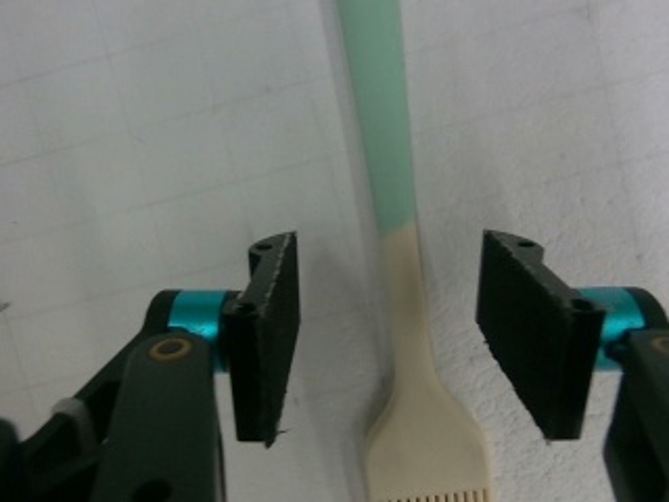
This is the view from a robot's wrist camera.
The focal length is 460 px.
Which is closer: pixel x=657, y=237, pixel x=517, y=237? pixel x=517, y=237
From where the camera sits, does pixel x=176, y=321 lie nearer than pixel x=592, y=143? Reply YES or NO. YES
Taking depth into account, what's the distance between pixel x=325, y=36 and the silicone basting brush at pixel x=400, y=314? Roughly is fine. 0.07 meters
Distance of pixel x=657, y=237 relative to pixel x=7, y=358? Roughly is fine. 0.17 meters
